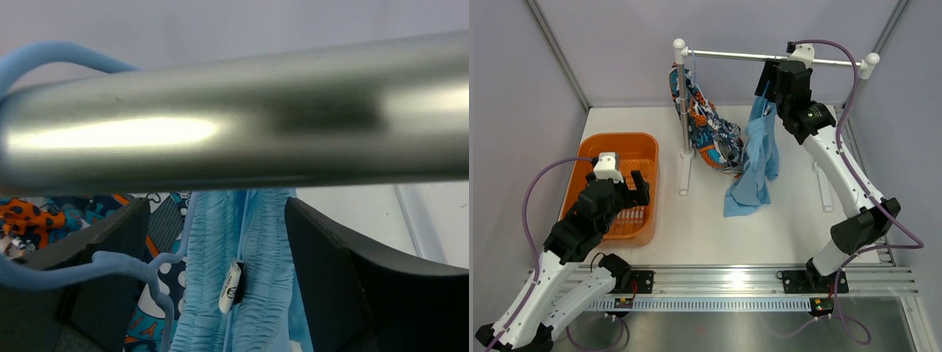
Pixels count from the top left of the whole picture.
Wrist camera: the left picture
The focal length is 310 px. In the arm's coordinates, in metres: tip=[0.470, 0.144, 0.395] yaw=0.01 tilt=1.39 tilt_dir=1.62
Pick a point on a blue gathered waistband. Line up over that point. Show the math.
Blue gathered waistband: at (263, 280)
Spot straight below the gripper: (240, 245)
Error right in the image: about 0.014 m
Error up in the image: about -0.025 m
Image right, in the arm's axes = (cos(yaw), sin(yaw)) = (cos(0.01), sin(0.01)) = (1.000, 0.010)
Image up, in the arm's axes = (-sin(yaw), cos(yaw)) = (-0.010, 1.000)
Move = error right * image right + error up * image up = 0.014 * (1.000, 0.010) + (-0.025) * (-0.010, 1.000) = (0.014, -0.025) m
Goal = tip + move = (0.470, 0.144) + (0.014, -0.025) = (0.484, 0.119) m
Length of the move = sqrt(0.014^2 + (-0.025)^2) = 0.029 m
Lined up already (within 0.02 m)? 0.029 >= 0.02, so no
